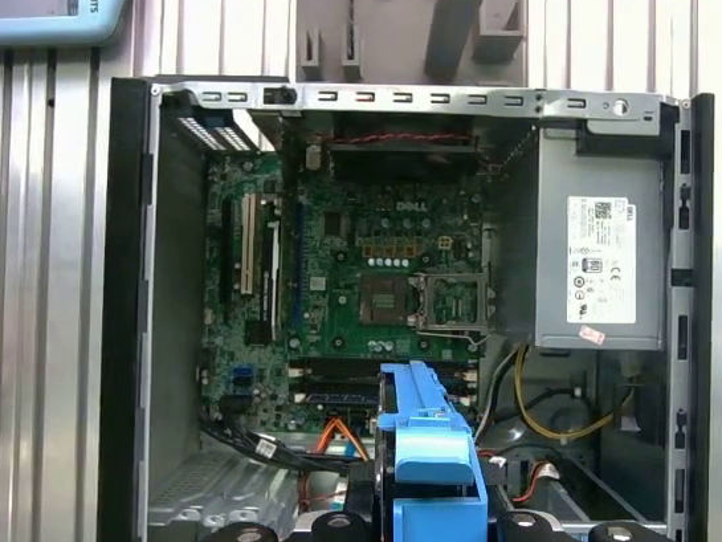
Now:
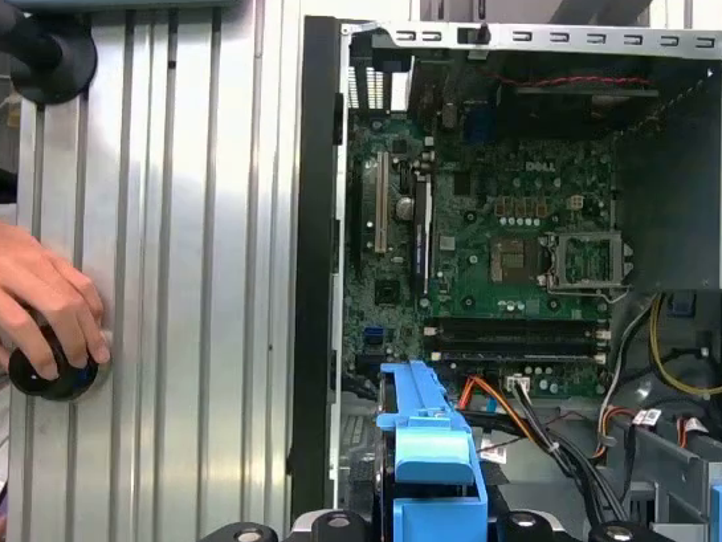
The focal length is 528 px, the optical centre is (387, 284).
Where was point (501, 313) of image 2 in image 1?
[371, 353]
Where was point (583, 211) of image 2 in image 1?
[455, 250]
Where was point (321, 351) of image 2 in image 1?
[126, 411]
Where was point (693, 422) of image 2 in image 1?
[547, 467]
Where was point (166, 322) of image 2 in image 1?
[44, 360]
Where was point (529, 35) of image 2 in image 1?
[334, 94]
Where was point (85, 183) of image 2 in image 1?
out of view
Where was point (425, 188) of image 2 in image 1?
[274, 234]
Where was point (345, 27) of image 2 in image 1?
[155, 87]
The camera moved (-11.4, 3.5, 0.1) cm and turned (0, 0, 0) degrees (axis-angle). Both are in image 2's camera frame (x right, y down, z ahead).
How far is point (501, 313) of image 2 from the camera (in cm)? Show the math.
In image 1: (371, 353)
Lens distortion: small
Corrected for the turn = (371, 353) rotated by (0, 0, 0) degrees = (371, 353)
Shift in x = 371 - 501 = -130 px
Pixels from centre = 371 - 387 = -16 px
Depth = (focal length * move right - pixels from centre * move ahead) / shift = (528 * (-11.4) - (-16) * 0.1) / (-130) = (-6019.2 - (-1.6)) / (-130) = -6017.6 / (-130) = 46.3 cm
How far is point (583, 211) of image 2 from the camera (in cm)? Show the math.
In image 1: (455, 250)
Lens distortion: small
Corrected for the turn = (455, 250) rotated by (0, 0, 0) degrees = (455, 250)
Shift in x = 455 - 583 = -128 px
Pixels from centre = 455 - 387 = 68 px
Depth = (focal length * move right - pixels from centre * move ahead) / shift = (528 * (-11.4) - 68 * 0.1) / (-128) = (-6019.2 - 6.8) / (-128) = -6026 / (-128) = 47.1 cm
